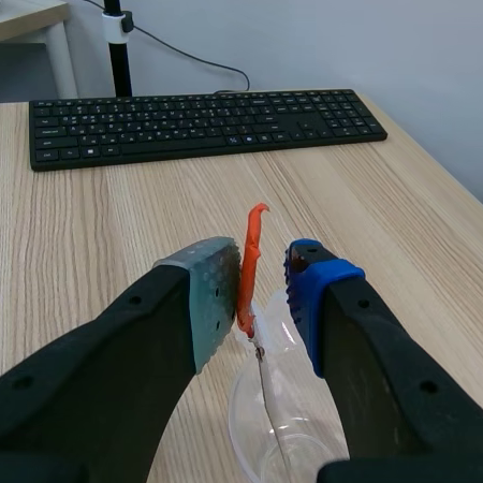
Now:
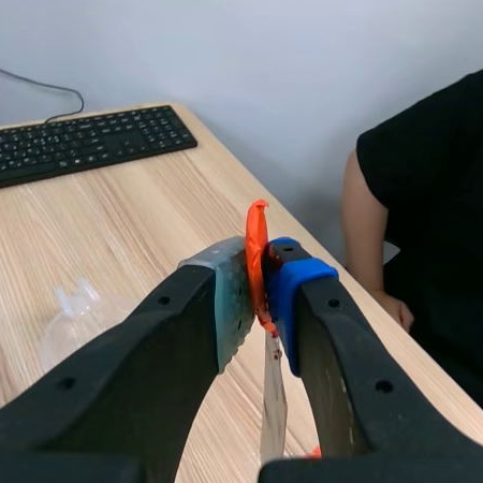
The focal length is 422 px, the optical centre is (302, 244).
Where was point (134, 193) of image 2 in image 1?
[315, 186]
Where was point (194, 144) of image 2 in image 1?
[383, 136]
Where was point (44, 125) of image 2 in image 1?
[214, 95]
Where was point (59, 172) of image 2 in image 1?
[227, 150]
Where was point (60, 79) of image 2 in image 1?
[228, 57]
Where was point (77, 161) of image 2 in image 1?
[249, 139]
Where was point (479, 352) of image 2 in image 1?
out of view
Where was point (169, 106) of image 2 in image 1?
[351, 90]
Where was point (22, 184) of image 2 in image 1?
[184, 158]
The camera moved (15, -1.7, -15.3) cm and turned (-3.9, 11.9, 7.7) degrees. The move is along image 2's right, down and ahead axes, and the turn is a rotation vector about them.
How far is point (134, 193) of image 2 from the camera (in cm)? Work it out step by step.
Same point in image 1: (315, 186)
Lens distortion: small
With the camera's turn undone = (315, 186) rotated by (3.9, -11.9, -7.7) degrees = (216, 160)
Disparity in x = 216 - 134 = 82 px
Pixels from centre = 216 - 302 = -86 px
Depth = (focal length × move right - pixels from centre × move ahead) / disparity = (422 × 15 - (-86) × (-15.3)) / 82 = (6330 - 1315.8) / 82 = 5014.2 / 82 = 61.1 cm
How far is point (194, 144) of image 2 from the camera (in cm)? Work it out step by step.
Same point in image 1: (383, 136)
Lens distortion: small
With the camera's turn undone = (383, 136) rotated by (3.9, -11.9, -7.7) degrees = (278, 102)
Disparity in x = 278 - 194 = 84 px
Pixels from centre = 278 - 302 = -24 px
Depth = (focal length × move right - pixels from centre × move ahead) / disparity = (422 × 15 - (-24) × (-15.3)) / 84 = (6330 - 367.2) / 84 = 5962.8 / 84 = 71.0 cm
